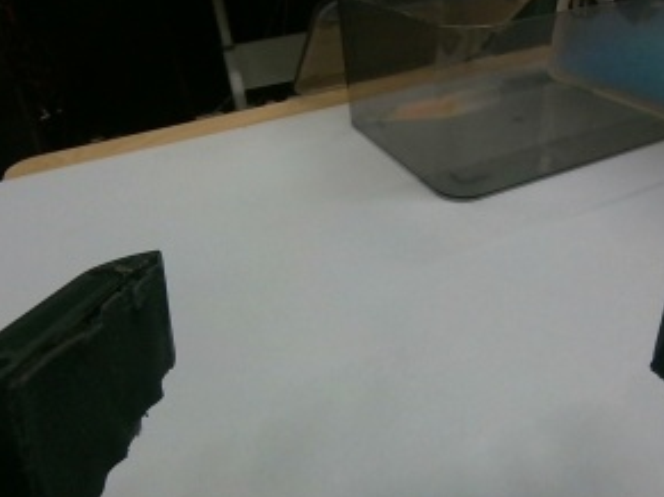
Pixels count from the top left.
> From this vantage point, how far off is the point at <662, 388>?
I'd say 0.175 m.
> From this vantage point, how far off is the point at <375, 133>?
I'd say 0.363 m.
> From this vantage point, how far off is the point at <662, 261>?
I'd say 0.232 m.
> From this vantage point, how far off is the point at <562, 288>?
I'd say 0.225 m.
> From this vantage point, how far off is the point at <69, 381>?
I'd say 0.064 m.
> From this vantage point, how far off is the point at <329, 80>?
I'd say 0.473 m.
> please estimate depth for the point at <662, 418>
0.166 m, roughly.
> Tell me how far it is between the point at <562, 288> and the point at <329, 80>.
0.325 m or so.
